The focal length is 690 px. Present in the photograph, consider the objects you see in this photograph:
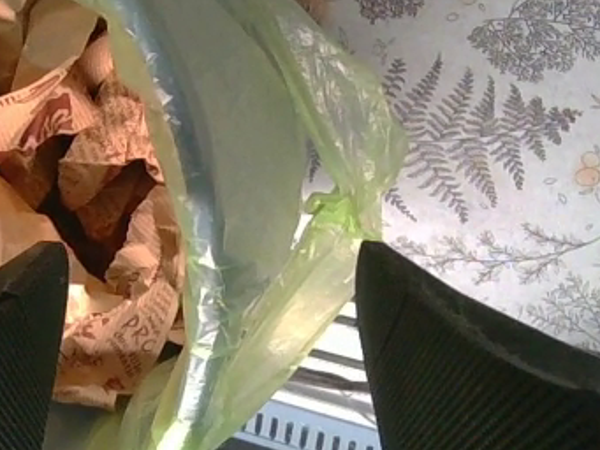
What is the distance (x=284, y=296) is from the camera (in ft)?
1.030

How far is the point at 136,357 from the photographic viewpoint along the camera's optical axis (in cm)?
27.2

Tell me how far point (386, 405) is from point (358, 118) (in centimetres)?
16.6

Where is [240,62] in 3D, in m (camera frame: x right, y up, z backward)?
(-0.019, 0.051, -0.209)

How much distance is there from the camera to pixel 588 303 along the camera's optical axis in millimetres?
431

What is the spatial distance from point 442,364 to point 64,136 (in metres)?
0.208

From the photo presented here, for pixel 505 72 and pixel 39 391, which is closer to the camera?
pixel 39 391

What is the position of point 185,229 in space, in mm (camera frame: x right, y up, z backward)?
(-28, -1, -164)

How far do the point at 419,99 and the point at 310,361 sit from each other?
0.193m

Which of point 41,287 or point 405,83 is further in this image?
point 405,83

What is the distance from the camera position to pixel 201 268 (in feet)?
0.543

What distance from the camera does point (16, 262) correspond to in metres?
0.122

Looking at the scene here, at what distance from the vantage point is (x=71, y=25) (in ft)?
0.706

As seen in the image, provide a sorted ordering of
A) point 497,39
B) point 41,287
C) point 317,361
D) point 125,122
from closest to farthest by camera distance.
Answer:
1. point 41,287
2. point 125,122
3. point 497,39
4. point 317,361

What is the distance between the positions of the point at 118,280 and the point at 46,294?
12.7cm

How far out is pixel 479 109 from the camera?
0.408m

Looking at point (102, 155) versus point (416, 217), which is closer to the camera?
point (102, 155)

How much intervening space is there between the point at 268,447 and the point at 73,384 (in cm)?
27.0

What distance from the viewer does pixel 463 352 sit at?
0.091 meters

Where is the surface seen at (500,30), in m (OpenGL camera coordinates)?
(0.112, 0.109, -0.392)

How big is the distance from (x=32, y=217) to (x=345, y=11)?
0.799 ft

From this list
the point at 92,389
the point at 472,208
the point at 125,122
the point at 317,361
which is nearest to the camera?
the point at 125,122

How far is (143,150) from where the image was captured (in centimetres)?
25.7
